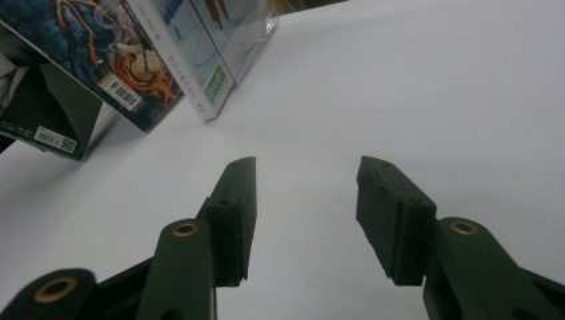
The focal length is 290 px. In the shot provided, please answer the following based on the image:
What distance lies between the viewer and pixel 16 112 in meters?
0.29

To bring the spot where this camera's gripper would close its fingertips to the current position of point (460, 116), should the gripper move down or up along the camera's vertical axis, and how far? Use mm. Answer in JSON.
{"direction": "up", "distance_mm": 36}

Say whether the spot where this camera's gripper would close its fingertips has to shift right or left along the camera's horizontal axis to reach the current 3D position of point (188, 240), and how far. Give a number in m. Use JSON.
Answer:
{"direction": "left", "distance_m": 0.030}

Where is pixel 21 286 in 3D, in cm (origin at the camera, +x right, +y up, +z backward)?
(-21.4, -10.3, -23.7)

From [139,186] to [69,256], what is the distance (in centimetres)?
7.7

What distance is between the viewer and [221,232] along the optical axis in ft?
0.24

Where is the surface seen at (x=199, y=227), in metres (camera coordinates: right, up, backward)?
(-0.020, -0.016, -0.070)

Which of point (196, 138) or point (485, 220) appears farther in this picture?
point (196, 138)

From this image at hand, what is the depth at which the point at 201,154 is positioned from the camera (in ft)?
0.88

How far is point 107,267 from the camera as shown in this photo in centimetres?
21.8

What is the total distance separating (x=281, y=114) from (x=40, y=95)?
0.26 meters

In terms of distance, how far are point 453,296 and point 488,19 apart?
0.28 metres

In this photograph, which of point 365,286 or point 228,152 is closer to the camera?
point 365,286

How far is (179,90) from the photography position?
1.136ft

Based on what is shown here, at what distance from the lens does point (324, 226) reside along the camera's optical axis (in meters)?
0.18

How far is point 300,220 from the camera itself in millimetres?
187

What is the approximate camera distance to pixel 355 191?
18.7 cm

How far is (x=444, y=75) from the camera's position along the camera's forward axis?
0.23m

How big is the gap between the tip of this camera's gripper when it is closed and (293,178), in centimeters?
10.0

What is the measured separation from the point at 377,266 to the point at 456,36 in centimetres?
21.5

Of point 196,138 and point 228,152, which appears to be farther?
point 196,138

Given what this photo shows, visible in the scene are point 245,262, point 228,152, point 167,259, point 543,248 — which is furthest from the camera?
point 228,152

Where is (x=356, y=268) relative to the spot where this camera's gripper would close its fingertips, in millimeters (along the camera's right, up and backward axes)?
(31, -52, -43)

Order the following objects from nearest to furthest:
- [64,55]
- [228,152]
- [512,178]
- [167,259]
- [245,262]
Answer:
[167,259] → [245,262] → [512,178] → [228,152] → [64,55]

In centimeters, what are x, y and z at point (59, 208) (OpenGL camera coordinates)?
(-22.6, -4.9, -29.1)

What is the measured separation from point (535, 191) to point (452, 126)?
0.201 feet

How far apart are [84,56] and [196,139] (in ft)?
0.48
